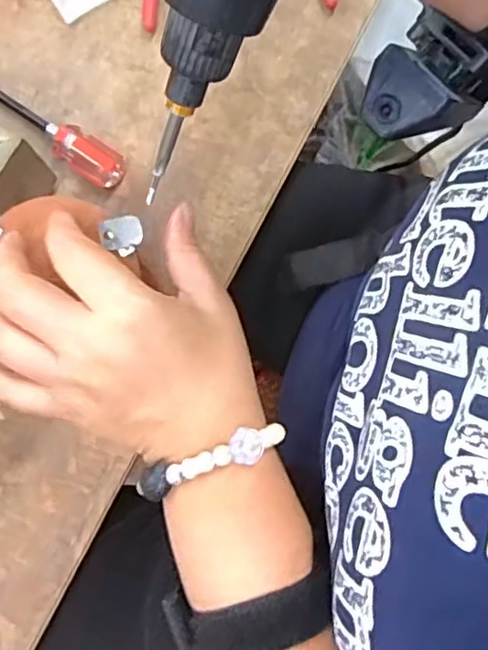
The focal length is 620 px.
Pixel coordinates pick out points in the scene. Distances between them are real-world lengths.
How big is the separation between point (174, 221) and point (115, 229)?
27mm

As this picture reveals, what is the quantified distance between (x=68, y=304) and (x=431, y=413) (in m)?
0.143

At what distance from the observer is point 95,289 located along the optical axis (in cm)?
24.4

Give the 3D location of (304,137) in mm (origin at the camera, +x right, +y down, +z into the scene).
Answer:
(39, -122, 395)

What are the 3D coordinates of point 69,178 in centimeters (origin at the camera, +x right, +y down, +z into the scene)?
(-11.1, -9.4, 39.0)

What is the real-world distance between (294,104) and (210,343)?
8.44 inches

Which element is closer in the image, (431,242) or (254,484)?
(431,242)

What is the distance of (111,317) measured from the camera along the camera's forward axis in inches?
9.46

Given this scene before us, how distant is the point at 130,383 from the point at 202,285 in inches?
2.20

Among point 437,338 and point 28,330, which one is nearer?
point 437,338

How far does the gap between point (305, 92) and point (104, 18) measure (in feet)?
0.467

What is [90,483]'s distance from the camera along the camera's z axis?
1.214 ft

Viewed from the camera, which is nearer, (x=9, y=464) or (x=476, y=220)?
(x=476, y=220)

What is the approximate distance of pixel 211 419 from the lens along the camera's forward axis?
251 millimetres

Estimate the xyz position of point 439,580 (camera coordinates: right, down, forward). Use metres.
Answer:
(0.054, 0.070, 0.177)

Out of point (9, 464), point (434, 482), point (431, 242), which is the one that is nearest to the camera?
point (434, 482)

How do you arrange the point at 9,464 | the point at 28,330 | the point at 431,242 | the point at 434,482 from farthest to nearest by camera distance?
the point at 9,464 > the point at 28,330 > the point at 431,242 > the point at 434,482

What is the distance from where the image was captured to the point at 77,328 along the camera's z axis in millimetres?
242

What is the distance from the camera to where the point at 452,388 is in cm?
19.0

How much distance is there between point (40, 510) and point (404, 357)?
0.249 meters

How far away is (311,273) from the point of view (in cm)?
37.2

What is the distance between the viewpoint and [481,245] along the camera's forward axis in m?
0.198

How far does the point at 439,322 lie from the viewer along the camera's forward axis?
7.99 inches
